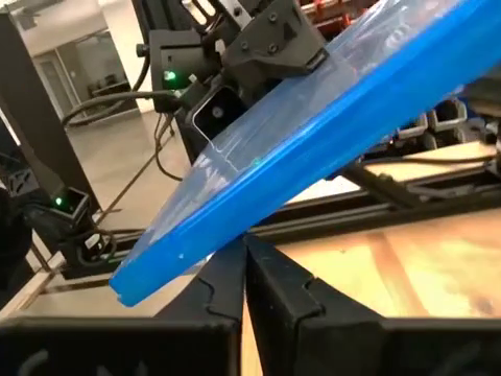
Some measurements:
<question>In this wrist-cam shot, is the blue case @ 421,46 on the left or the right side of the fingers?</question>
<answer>Pretty sure it's right.</answer>
